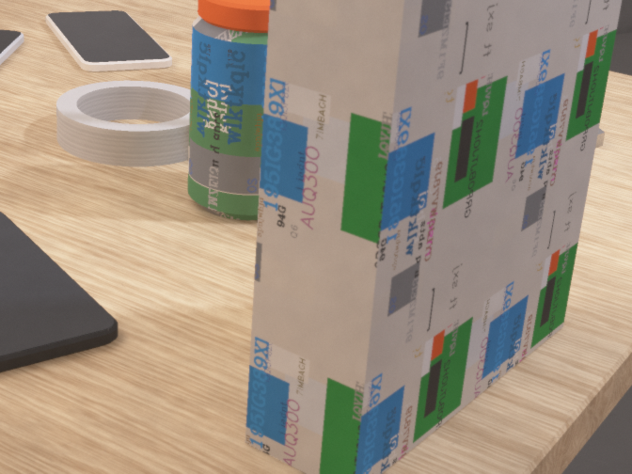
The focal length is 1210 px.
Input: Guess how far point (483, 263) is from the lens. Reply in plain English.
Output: Roughly 0.508 meters from the viewpoint.
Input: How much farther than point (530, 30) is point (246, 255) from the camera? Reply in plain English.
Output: About 0.189 meters further away.
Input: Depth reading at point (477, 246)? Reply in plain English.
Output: Its depth is about 0.497 meters.
